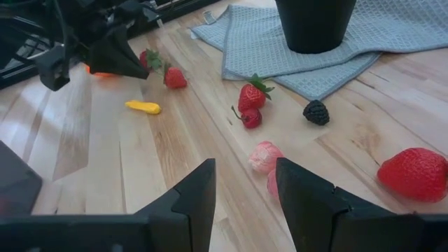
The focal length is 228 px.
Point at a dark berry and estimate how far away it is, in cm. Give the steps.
Position in the image: (315, 112)
Edges: (308, 104), (326, 123)
Apparent size = sqrt((326 - 308)**2 + (123 - 104)**2) = 26 px
Real size ~ 2.7 cm
Depth = focal length * real size / apparent size = 228 * 2.7 / 26 = 23.7 cm
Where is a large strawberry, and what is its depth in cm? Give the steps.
Position in the image: (413, 173)
Edges: (412, 148), (412, 199)
Apparent size = 199 - 148 = 51 px
Real size ~ 3.8 cm
Depth = focal length * real size / apparent size = 228 * 3.8 / 51 = 17.0 cm
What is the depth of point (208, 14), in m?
0.51
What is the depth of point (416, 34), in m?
0.30
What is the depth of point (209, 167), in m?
0.09
